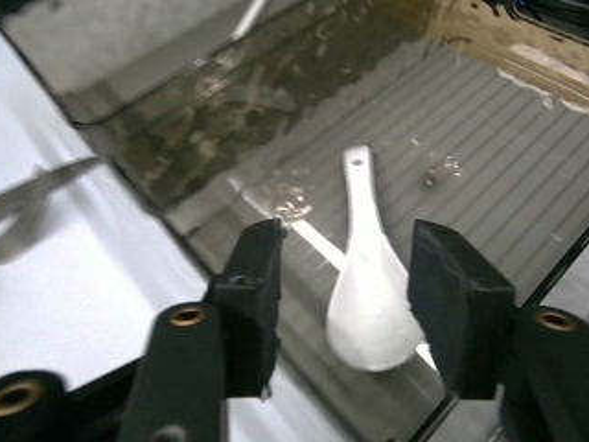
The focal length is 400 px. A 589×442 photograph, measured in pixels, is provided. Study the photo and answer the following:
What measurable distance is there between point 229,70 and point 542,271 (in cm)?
18.5

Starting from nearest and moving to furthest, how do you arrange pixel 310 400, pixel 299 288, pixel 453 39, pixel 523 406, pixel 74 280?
pixel 523 406
pixel 310 400
pixel 299 288
pixel 74 280
pixel 453 39

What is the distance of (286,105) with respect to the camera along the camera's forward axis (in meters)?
0.239

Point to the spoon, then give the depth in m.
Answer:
(369, 277), 0.186 m

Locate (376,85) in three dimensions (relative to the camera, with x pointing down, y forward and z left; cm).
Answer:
(-9.5, 27.8, -5.7)

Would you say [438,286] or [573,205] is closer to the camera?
[438,286]

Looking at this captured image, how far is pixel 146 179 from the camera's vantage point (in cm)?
21.4

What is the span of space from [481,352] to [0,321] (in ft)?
0.797

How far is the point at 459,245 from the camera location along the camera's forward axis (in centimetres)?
8.4

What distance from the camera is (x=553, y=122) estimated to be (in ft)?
0.802

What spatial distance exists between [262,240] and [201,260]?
0.456 feet

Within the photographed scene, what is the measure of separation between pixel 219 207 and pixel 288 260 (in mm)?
55

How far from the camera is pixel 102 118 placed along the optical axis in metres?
0.180

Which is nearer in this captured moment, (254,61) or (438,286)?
(438,286)

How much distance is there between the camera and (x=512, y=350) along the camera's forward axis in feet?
0.214

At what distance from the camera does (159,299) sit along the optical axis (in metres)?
0.212

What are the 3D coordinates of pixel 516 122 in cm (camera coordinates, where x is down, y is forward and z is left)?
(-6.2, 24.8, -14.0)

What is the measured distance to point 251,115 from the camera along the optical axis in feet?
0.742
